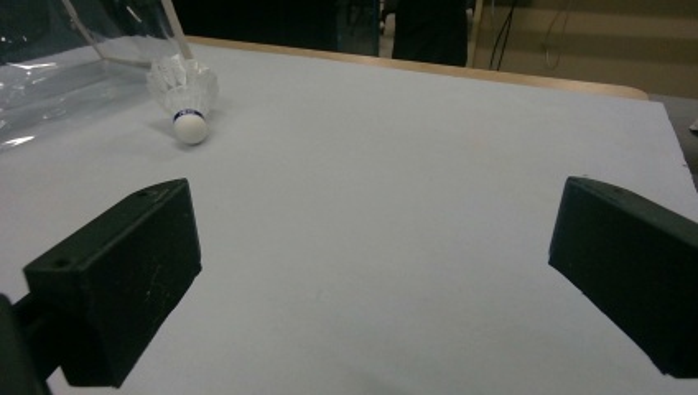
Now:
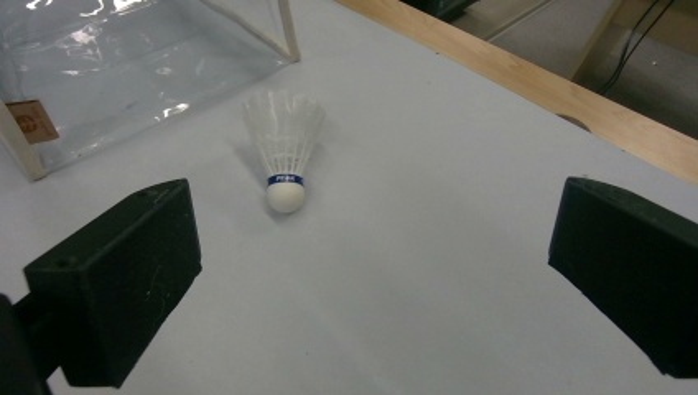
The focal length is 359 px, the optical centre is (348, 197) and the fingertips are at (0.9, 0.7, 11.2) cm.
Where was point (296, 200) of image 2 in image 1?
[201, 129]
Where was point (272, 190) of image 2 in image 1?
[178, 123]
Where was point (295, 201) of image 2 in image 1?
[200, 130]
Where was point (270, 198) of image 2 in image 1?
[177, 131]
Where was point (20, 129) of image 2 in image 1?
out of view
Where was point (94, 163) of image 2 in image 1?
[17, 152]
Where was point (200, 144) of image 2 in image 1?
[116, 127]
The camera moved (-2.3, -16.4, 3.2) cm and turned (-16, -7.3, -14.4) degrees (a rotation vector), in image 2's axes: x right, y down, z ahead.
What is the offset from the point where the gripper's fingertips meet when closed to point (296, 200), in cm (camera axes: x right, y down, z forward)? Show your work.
Match in image 1: (201, 129)
Lens distortion: small
With the camera's turn undone = (201, 129) rotated by (16, 7.3, 14.4) degrees = (274, -10)
Disparity in y = -10 - 200 = -210 px
Pixels from centre = -10 - 197 = -207 px
Depth = (focal length * move down - pixels from centre * move ahead) / disparity = (359 * (-16.4) - (-207) * 3.2) / (-210) = (-5887.6 - (-662.4)) / (-210) = -5225.2 / (-210) = 24.9 cm
Right of the camera = (x - centre x) * depth / focal length = (296 - 348) * 24.9 / 359 = -3.6 cm
Down from the camera = (y - centre y) * depth / focal length = (200 - 197) * 24.9 / 359 = 0.2 cm
Offset = (right, down, depth) - fingertips = (-3.6, 0.2, 24.9) - (0.9, 0.7, 11.2) = (-4.5, -0.5, 13.7) cm
Is that point where the fingertips would close? no
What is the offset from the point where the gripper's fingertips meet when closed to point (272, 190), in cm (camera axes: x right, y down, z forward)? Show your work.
Match in image 1: (178, 123)
Lens distortion: small
With the camera's turn undone = (178, 123) rotated by (16, 7.3, 14.4) degrees = (252, -22)
Disparity in y = -22 - 190 = -212 px
Pixels from centre = -22 - 197 = -219 px
Depth = (focal length * move down - pixels from centre * move ahead) / disparity = (359 * (-16.4) - (-219) * 3.2) / (-212) = (-5887.6 - (-700.8)) / (-212) = -5186.8 / (-212) = 24.5 cm
Right of the camera = (x - centre x) * depth / focal length = (272 - 348) * 24.5 / 359 = -5.2 cm
Down from the camera = (y - centre y) * depth / focal length = (190 - 197) * 24.5 / 359 = -0.5 cm
Offset = (right, down, depth) - fingertips = (-5.2, -0.5, 24.5) - (0.9, 0.7, 11.2) = (-6.1, -1.2, 13.3) cm
Is that point where the fingertips would close? no
